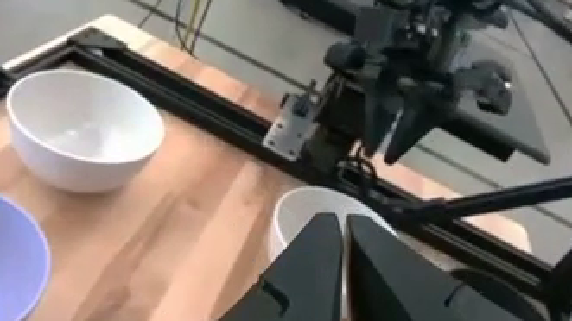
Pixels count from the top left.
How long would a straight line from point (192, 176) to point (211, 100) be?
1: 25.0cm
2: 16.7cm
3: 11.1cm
2
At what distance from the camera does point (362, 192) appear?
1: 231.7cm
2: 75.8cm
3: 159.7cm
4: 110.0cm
2
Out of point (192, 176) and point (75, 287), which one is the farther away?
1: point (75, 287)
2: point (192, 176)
2
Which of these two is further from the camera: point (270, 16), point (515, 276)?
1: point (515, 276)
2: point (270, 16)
2
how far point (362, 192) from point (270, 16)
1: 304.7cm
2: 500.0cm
1
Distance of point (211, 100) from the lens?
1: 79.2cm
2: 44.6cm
1
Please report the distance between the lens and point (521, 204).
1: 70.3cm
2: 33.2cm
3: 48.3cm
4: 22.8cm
1
